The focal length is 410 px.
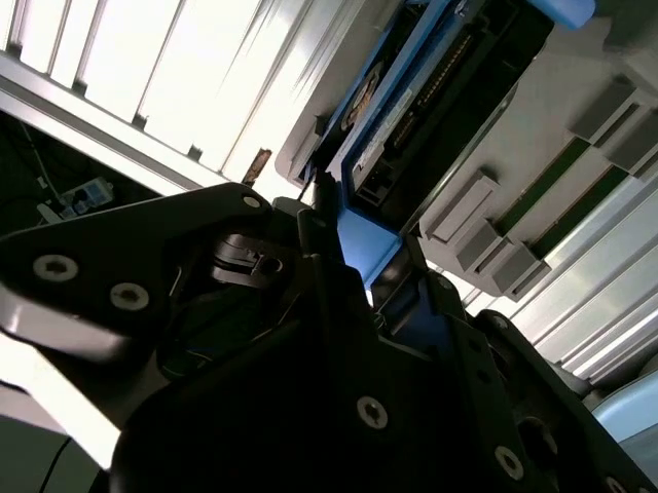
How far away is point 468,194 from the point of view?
0.27 metres

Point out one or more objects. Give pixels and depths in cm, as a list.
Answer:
- disk [442,92]: 11.2 cm

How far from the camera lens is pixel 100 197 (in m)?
1.16

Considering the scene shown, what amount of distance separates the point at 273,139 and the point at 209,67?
5.8 cm

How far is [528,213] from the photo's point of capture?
280mm

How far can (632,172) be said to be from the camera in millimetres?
248

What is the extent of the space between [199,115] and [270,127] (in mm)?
46

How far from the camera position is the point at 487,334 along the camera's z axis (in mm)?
113

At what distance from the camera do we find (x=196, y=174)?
0.28m

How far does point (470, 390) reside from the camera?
77 millimetres

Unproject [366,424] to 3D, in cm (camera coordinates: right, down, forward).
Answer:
(0.6, 2.7, 6.1)

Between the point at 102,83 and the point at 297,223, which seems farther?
the point at 102,83

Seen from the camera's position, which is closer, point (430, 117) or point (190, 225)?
point (190, 225)

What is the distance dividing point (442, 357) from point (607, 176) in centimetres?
25.1

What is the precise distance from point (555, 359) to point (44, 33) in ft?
1.50

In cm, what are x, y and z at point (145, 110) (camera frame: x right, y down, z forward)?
(-11.7, -8.7, 26.1)

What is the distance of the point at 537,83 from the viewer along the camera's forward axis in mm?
243

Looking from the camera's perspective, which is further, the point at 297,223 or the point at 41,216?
the point at 41,216
